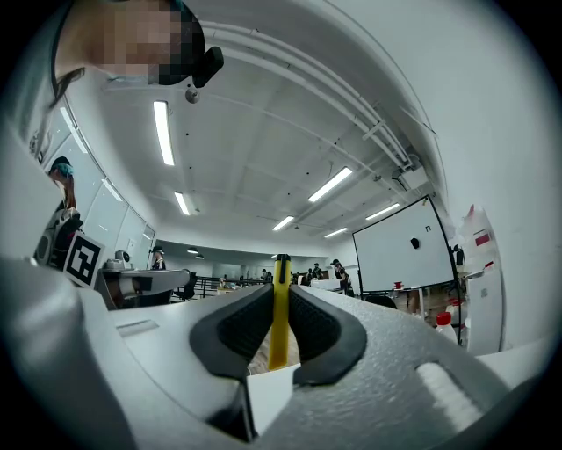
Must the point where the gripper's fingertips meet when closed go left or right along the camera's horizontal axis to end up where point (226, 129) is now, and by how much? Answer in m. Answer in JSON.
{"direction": "left", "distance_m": 1.076}

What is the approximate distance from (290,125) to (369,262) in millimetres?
2661

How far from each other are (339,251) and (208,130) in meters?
6.635

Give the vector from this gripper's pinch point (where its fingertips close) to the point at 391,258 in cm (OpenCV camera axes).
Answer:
(131.1, 39.9, 117.7)

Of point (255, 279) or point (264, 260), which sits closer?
point (255, 279)

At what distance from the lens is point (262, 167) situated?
3.170 meters

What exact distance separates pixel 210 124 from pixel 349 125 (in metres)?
2.680

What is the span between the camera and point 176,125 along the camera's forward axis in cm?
192.0

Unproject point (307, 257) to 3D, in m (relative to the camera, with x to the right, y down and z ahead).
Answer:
(1.156, 1.600, 5.689)

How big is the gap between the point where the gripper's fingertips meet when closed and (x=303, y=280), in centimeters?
433.7

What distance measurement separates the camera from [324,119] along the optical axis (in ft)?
6.699

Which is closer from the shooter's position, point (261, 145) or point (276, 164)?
point (261, 145)

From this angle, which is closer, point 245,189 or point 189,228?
point 245,189

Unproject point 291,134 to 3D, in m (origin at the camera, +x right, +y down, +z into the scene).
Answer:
(0.189, -1.721, 2.380)

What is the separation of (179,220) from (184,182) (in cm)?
181.2

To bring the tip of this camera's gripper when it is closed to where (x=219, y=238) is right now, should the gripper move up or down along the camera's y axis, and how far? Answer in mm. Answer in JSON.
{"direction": "down", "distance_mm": 631}

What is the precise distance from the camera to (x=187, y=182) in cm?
344.5

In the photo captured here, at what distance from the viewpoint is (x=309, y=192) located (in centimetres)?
407.2

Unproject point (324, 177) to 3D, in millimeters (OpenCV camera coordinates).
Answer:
(1169, -1173, 3434)

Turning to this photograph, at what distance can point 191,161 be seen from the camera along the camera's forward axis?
2824mm

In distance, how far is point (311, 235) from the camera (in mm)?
6281

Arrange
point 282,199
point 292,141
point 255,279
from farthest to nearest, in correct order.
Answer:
point 255,279 > point 282,199 > point 292,141

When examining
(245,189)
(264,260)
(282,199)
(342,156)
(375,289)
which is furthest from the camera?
(264,260)

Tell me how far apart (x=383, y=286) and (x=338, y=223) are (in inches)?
174.50

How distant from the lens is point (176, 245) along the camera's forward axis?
512.9cm

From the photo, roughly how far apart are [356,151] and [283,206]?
2.931m

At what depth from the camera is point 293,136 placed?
95.00 inches
